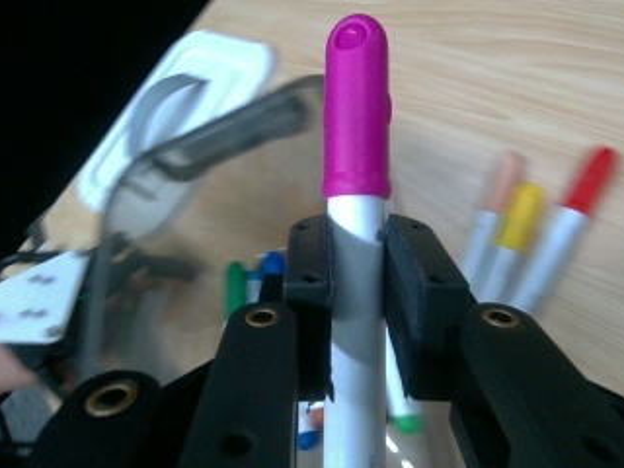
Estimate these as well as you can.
Between the surface at (108,262) and the pink marker at pixel (357,106), how far is it, in metres? 0.190 metres
how far is the surface at (125,426) from the surface at (418,441) in real life
Measure in metres. 0.231 metres
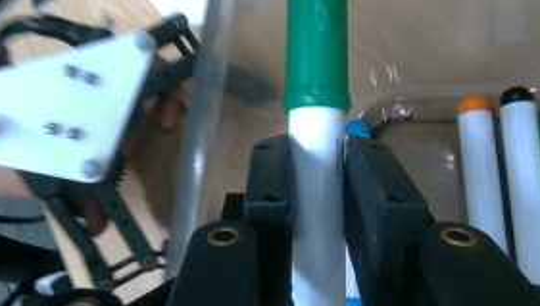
Between the green cap at pixel (318,27) and the bin at pixel (204,149), how far is it, in metres? 0.046 metres
how far is the surface at (492,89) from the surface at (450,102) in real life
Measure in metres. 0.021 metres
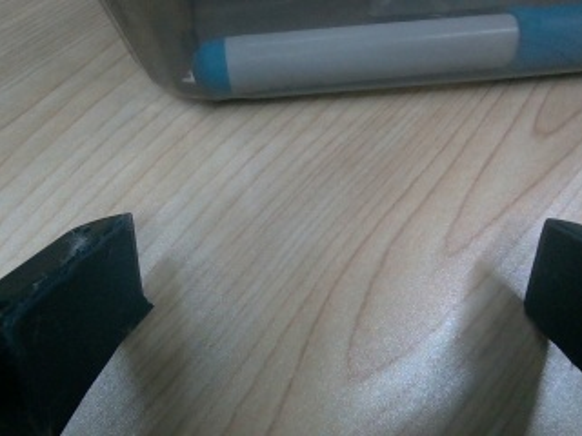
Between the bin wall at pixel (155,49) and the blue marker at pixel (382,49), how far is it, in metres? 0.063 metres
how far is the surface at (166,91) from the surface at (208,233) in real life
Measure in metres. 0.051 metres
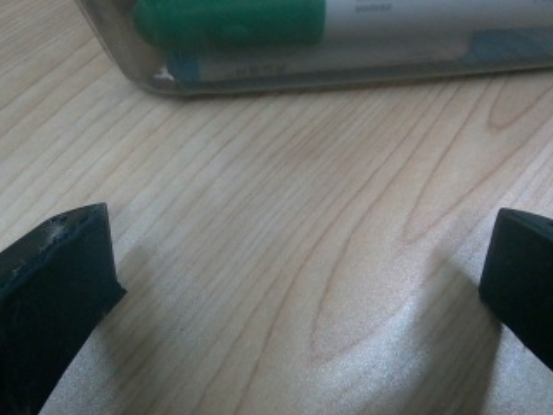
Between the green marker at pixel (232,19) and the surface at (311,42), how far is it, in metres? 0.023 metres
how far is the surface at (317,128) from the surface at (83,194) in real life
Measure in metres. 0.074 metres
